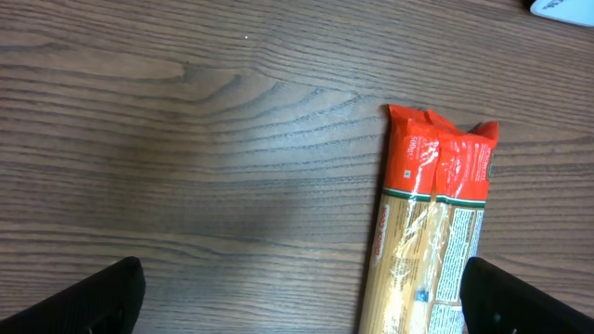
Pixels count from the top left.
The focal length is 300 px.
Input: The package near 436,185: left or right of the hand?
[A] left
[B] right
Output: B
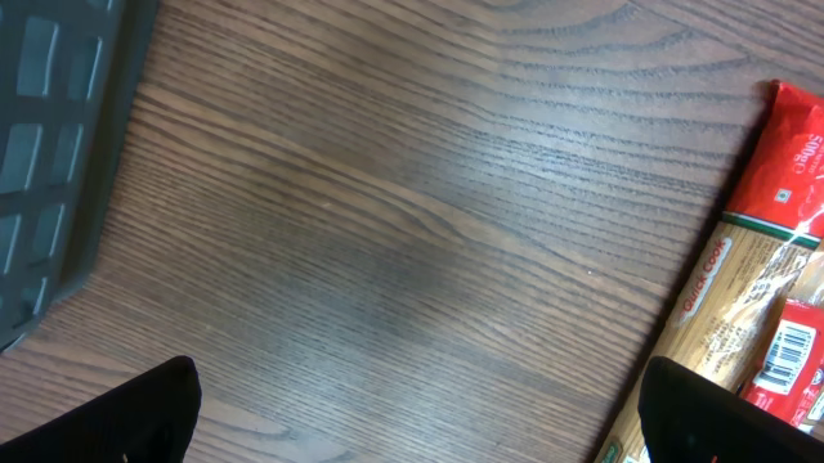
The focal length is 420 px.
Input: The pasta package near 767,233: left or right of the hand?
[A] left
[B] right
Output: B
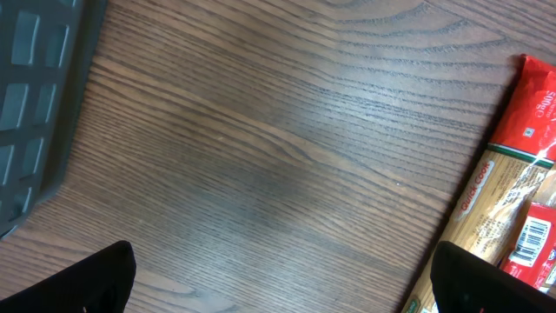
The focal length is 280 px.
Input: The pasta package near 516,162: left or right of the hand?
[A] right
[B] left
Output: A
